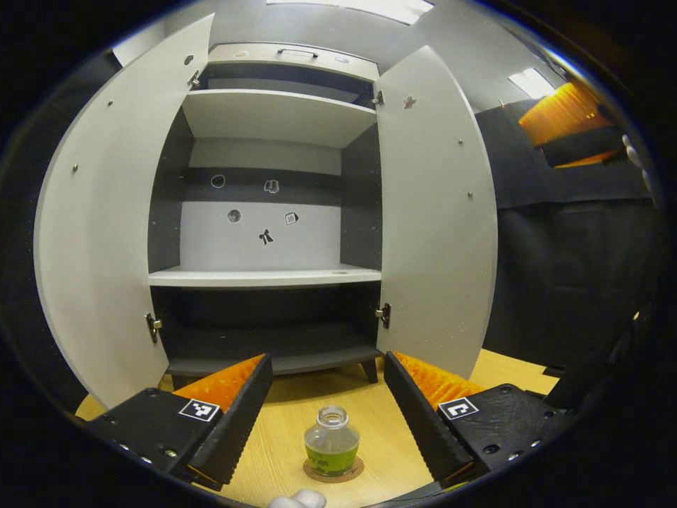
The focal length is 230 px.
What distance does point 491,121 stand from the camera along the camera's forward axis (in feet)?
2.748

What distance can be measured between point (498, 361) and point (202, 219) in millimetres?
1008

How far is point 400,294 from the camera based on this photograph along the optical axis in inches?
16.75

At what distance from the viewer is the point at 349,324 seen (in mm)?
642

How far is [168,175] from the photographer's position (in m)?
0.374

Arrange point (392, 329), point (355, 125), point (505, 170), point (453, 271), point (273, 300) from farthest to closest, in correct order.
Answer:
point (505, 170) > point (273, 300) > point (355, 125) > point (392, 329) > point (453, 271)

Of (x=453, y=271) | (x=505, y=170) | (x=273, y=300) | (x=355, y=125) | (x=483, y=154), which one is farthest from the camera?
(x=505, y=170)

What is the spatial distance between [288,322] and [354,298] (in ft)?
0.764

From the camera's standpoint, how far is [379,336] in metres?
0.488

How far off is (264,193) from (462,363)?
665mm

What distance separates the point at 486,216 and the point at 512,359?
1.978ft

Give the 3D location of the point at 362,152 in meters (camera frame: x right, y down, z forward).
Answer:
(0.067, -0.315, 0.569)

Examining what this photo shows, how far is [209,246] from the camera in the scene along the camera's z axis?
58.2 cm

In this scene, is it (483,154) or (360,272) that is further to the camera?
(360,272)

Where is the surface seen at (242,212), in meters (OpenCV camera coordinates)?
(-0.275, -0.138, 0.609)

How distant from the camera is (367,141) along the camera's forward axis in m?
0.540

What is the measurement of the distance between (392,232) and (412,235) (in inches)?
2.42

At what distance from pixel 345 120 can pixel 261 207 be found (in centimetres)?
36.8

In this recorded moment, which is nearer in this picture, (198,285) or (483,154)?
(483,154)

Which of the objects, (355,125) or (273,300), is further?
(273,300)

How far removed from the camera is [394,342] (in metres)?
0.433

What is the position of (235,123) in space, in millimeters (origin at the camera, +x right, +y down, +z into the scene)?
(-275, -400, 472)

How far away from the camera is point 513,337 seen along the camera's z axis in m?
0.801
